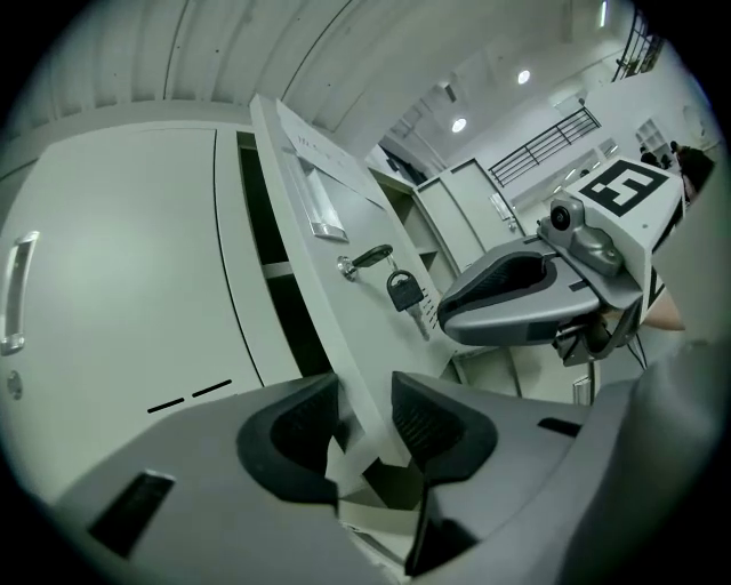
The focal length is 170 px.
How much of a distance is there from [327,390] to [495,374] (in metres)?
0.33

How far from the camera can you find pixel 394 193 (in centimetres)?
52.8

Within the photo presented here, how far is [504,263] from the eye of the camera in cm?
11.7

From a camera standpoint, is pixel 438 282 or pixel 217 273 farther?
pixel 438 282

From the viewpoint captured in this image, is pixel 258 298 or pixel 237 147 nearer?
pixel 258 298

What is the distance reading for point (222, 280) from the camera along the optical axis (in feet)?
0.39

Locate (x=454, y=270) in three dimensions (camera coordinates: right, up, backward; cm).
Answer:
(29.5, 6.5, -53.0)

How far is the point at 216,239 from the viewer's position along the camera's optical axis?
123 millimetres

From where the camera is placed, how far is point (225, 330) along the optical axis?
0.353ft

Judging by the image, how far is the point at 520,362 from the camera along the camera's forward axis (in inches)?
8.97

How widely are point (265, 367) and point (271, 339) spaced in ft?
0.07

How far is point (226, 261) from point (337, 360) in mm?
123

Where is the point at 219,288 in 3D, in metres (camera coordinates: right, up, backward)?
(-0.114, 0.001, -0.114)

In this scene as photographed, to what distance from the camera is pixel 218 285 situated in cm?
11.5

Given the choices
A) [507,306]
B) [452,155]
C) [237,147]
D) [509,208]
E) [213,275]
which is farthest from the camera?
[452,155]

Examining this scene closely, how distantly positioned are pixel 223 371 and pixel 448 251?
59.8 cm

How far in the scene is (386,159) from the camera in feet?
6.52
